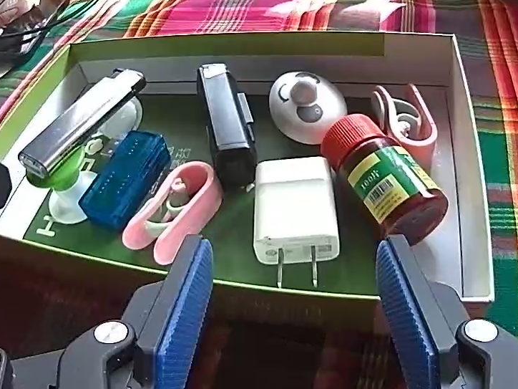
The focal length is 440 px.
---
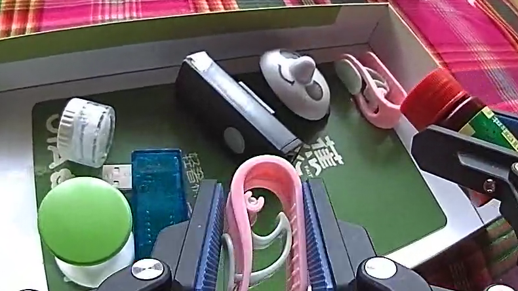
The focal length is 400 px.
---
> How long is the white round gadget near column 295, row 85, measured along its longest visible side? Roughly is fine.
It measures roughly 0.04 m.
